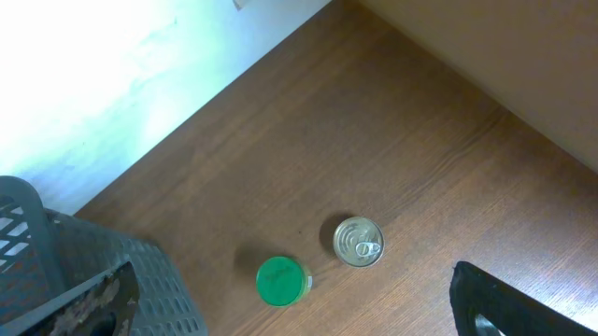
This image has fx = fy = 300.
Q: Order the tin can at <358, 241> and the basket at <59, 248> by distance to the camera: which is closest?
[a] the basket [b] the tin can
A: [a] the basket
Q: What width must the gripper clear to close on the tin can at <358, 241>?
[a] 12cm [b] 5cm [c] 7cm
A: [c] 7cm
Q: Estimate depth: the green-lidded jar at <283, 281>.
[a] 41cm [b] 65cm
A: [a] 41cm
